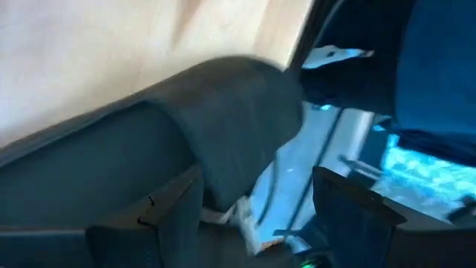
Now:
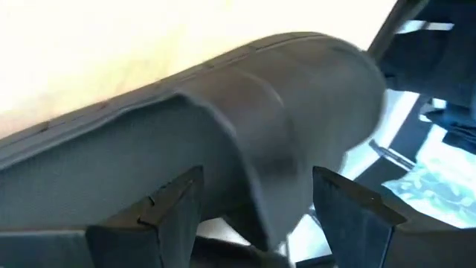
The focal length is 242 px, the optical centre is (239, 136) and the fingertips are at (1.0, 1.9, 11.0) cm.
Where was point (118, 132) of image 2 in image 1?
[99, 135]
